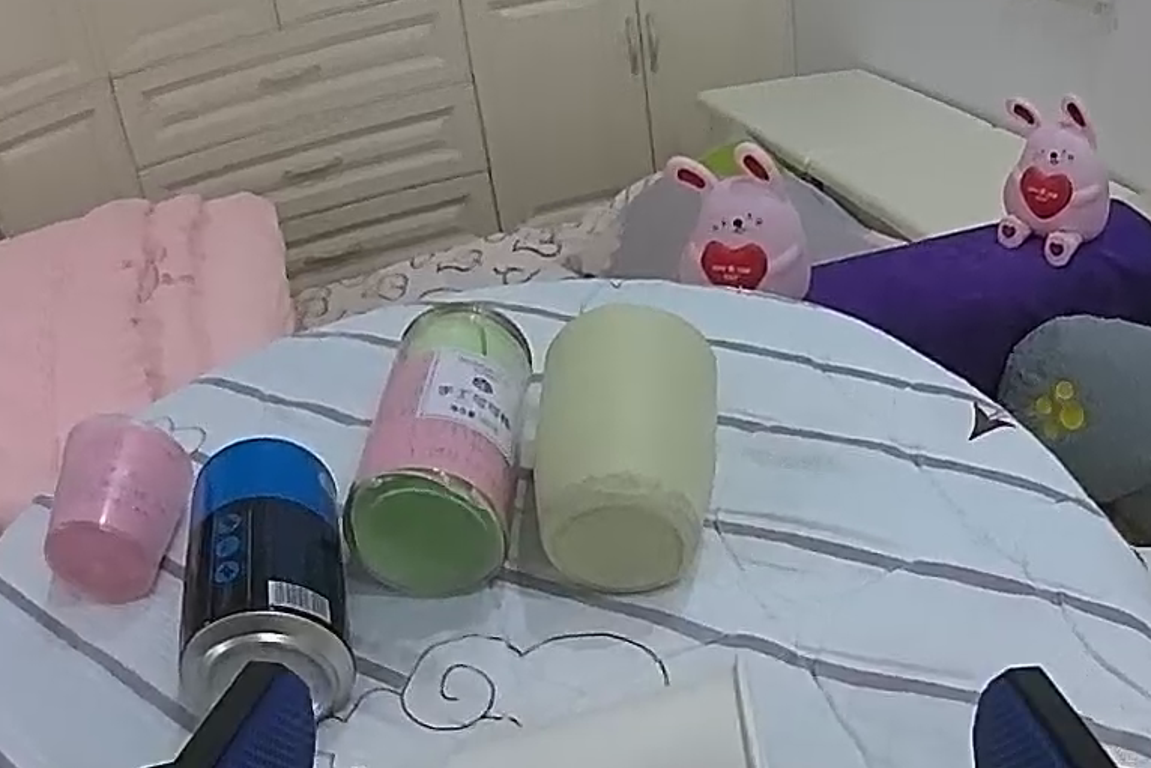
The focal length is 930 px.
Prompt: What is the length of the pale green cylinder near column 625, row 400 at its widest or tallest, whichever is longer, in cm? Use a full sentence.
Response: Lengthwise, the pale green cylinder near column 625, row 400 comes in at around 11.9cm.

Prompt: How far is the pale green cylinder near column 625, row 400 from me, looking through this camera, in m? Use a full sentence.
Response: From the viewpoint of this photo, the pale green cylinder near column 625, row 400 is 0.360m away.

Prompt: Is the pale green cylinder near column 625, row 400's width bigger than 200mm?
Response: no

